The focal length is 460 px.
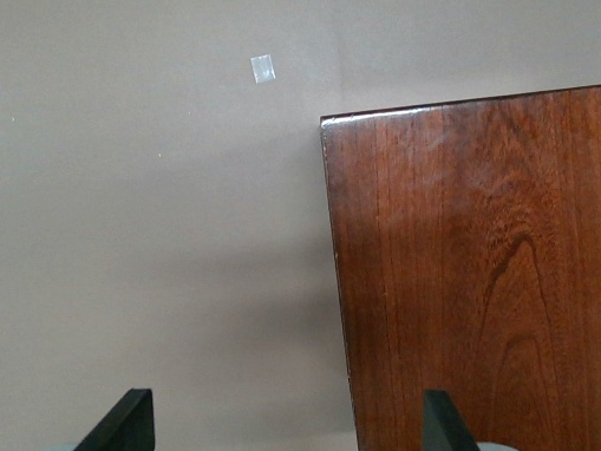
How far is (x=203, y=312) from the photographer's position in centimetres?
61.3

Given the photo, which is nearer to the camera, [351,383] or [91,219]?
[351,383]

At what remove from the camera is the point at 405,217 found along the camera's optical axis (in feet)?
1.216

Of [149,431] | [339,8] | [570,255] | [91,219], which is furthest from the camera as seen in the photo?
[91,219]

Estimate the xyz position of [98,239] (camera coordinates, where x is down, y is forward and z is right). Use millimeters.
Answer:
(18, 599, -260)

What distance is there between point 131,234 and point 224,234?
0.121 m

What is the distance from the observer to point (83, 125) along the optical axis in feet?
1.884

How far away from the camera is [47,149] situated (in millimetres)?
581

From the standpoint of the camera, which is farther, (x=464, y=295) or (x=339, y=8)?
(x=339, y=8)

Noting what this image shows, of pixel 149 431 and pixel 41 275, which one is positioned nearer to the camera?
pixel 149 431

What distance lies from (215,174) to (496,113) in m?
0.346

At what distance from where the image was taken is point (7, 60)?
56.3 cm

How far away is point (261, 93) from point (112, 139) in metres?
0.194

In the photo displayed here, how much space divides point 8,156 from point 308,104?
0.381 metres

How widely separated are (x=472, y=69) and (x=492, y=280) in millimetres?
294

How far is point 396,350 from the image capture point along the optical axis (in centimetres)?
39.1

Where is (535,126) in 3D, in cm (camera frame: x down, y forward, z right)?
(-7.8, 35.5, 18.7)

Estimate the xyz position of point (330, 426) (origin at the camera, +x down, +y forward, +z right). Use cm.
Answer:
(28.3, 63.7, 4.2)

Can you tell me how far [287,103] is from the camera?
1.843 feet

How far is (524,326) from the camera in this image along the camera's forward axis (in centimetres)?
38.4

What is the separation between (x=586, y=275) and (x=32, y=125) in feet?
2.066

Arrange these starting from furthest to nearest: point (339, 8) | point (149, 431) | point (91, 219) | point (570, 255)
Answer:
point (91, 219)
point (339, 8)
point (570, 255)
point (149, 431)

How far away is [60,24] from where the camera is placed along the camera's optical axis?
55.3 centimetres
